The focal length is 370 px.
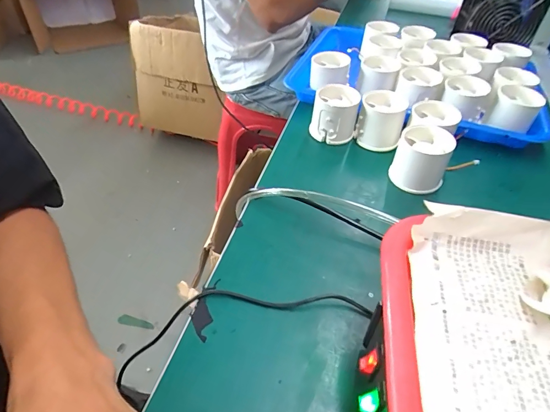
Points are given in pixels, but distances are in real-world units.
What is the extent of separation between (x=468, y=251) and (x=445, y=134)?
190 mm

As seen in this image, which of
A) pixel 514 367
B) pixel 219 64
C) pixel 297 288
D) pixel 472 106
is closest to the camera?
pixel 514 367

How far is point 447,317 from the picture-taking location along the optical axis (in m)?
0.192

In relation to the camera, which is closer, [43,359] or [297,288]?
[43,359]

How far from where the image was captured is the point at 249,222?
35.3 cm

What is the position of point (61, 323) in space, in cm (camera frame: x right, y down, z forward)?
(-13.5, 7.4, 23.1)

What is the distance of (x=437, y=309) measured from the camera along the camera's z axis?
0.639 ft

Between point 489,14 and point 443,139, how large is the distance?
0.361 metres

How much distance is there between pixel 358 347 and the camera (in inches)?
10.58

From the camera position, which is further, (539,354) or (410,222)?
(410,222)

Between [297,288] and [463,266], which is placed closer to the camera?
[463,266]

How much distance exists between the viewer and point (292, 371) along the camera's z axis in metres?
0.255

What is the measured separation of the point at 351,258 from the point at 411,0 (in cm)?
73.0

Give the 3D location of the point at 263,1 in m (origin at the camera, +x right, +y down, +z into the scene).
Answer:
(-0.024, -0.441, 0.787)

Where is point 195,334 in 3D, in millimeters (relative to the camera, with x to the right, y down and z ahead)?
(-59, 96, 273)

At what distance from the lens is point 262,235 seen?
34.2 cm

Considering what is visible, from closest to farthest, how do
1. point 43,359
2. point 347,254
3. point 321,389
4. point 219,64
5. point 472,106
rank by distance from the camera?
point 43,359 → point 321,389 → point 347,254 → point 472,106 → point 219,64

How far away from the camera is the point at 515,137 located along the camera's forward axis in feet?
1.406

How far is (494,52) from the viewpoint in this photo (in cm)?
53.7

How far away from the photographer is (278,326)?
279mm

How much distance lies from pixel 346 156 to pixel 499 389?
0.319 meters

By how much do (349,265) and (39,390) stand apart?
231mm

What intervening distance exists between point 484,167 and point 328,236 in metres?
0.242
